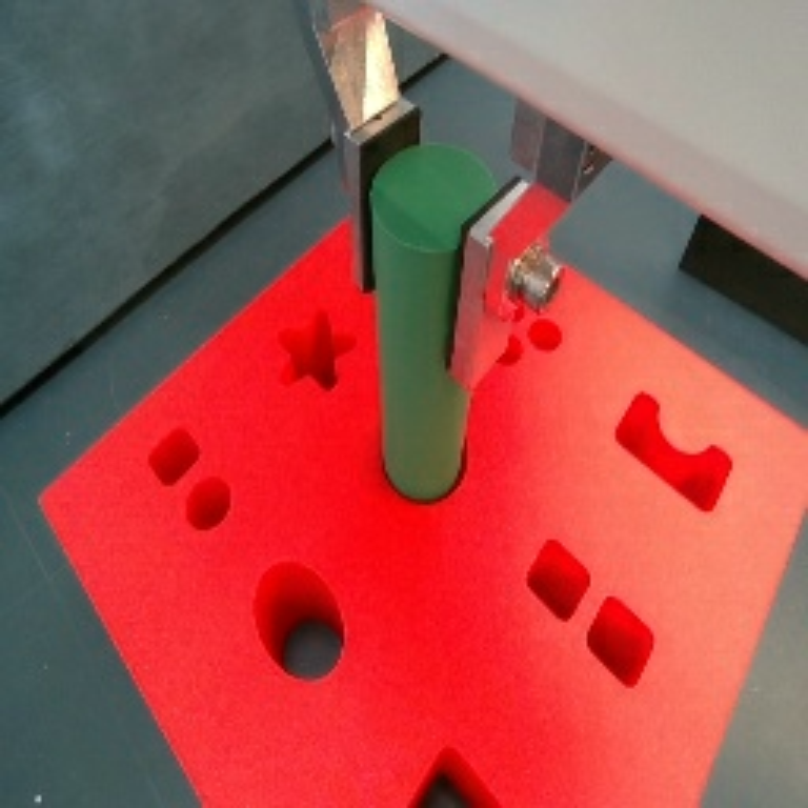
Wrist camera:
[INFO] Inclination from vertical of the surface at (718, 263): 1°
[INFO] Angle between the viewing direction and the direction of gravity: 37°
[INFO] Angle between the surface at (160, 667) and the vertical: 89°
